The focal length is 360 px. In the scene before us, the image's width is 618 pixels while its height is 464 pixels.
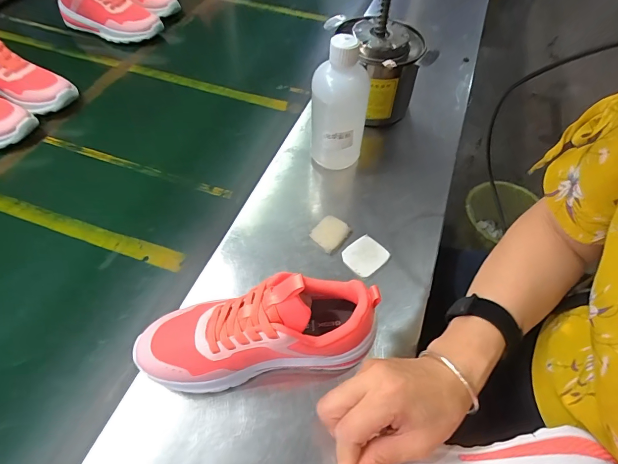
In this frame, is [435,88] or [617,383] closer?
[617,383]

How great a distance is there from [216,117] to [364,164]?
0.955ft

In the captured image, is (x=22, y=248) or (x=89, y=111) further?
(x=89, y=111)

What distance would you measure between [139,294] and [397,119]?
47.7cm

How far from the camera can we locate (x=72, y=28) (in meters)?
0.808

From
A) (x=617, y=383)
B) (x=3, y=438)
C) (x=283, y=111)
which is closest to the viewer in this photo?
(x=617, y=383)

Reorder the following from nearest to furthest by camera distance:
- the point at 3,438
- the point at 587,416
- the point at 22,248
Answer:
the point at 587,416 < the point at 3,438 < the point at 22,248

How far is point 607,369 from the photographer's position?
0.223m

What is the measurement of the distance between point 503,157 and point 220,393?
6.531ft

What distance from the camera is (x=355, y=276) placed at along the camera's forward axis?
17.19 inches

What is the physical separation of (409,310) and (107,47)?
2.729ft

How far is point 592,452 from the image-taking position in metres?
0.258

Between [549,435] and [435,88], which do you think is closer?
[549,435]

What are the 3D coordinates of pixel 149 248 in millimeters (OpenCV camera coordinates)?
(-210, 22, 491)

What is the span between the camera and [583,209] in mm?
289

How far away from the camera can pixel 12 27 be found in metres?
0.833

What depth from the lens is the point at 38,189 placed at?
2.054 feet

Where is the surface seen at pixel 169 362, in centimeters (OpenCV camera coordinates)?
(-12.6, 11.8, 33.5)

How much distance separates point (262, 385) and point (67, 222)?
0.360 metres

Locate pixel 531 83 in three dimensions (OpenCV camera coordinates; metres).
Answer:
(1.382, -0.921, 2.150)

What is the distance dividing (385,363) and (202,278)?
25.0cm

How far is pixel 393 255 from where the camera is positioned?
454 mm

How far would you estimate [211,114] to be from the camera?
67.0 centimetres
